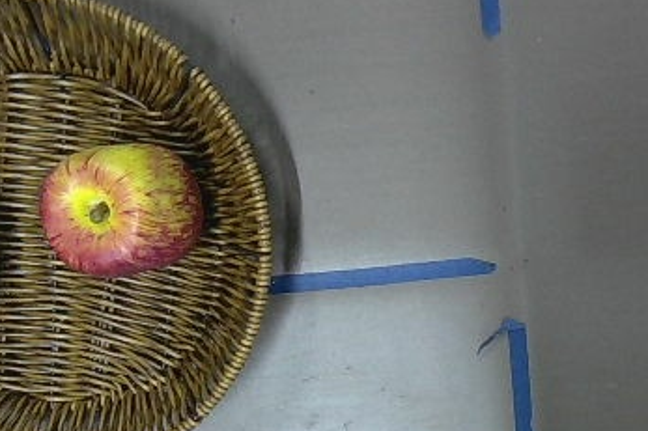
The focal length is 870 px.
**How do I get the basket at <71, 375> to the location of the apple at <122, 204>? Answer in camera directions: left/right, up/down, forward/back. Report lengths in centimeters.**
right by 5.7 centimeters, up by 8.2 centimeters and back by 8.0 centimeters

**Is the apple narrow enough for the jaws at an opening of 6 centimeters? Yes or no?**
no

